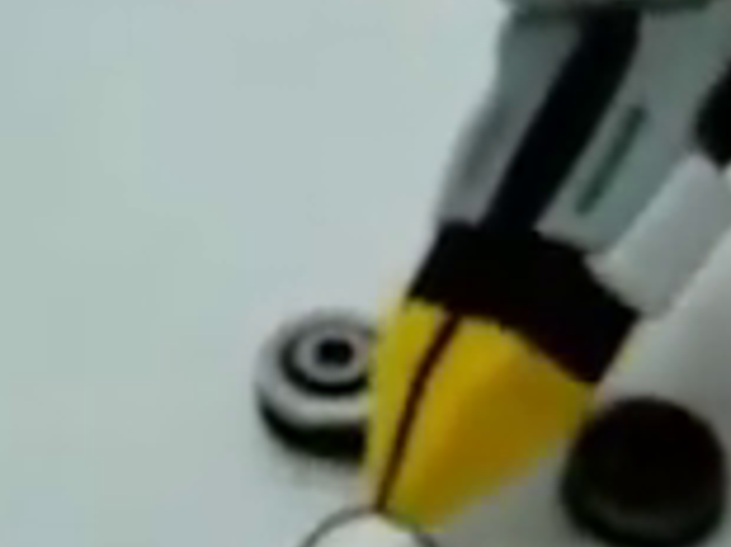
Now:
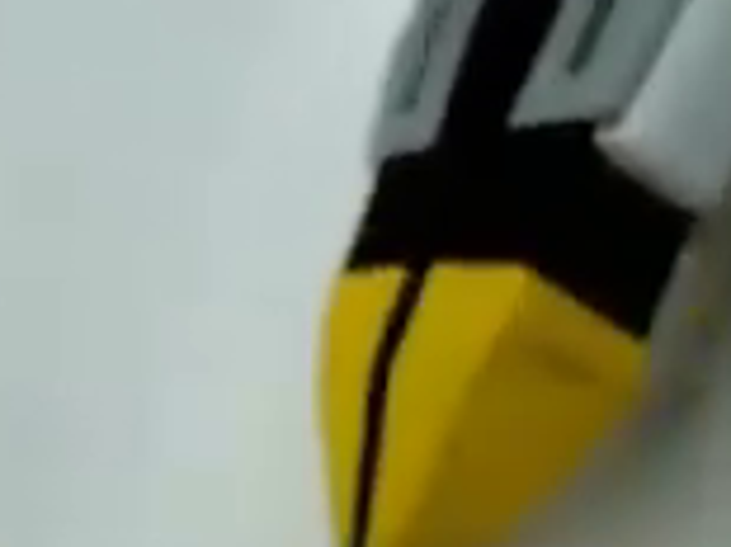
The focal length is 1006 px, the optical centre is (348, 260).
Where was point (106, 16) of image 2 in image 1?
hidden
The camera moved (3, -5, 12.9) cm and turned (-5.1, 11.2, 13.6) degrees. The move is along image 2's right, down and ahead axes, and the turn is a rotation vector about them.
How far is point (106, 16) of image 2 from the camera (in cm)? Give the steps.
Same point in image 1: hidden, so can't triangulate
Depth ≈ 28.8 cm
